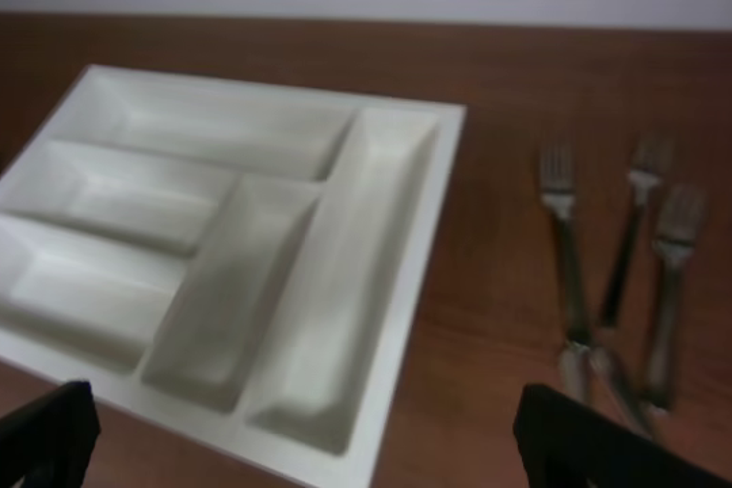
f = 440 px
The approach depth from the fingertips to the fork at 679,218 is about 0.265 metres.
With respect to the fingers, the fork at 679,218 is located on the right.
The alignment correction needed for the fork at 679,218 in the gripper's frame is 0.310 metres right and 0.060 metres down.
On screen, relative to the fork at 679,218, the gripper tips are lower.
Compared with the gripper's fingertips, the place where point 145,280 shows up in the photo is higher.
